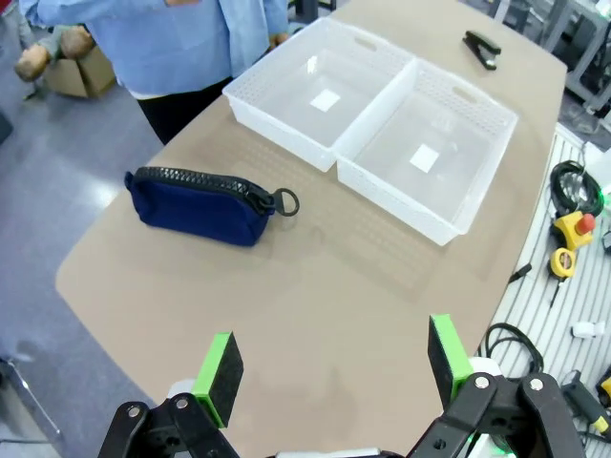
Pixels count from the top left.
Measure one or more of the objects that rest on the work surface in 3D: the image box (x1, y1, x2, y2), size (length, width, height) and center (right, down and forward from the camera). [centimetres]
dark blue zipper pouch: [124, 167, 300, 246], [24.9, 9.2, 10.0], [-13.6, -3.2, 46.5] cm
white plastic basket: [338, 60, 518, 245], [30.2, 22.7, 7.2], [20.7, -14.2, 53.1] cm

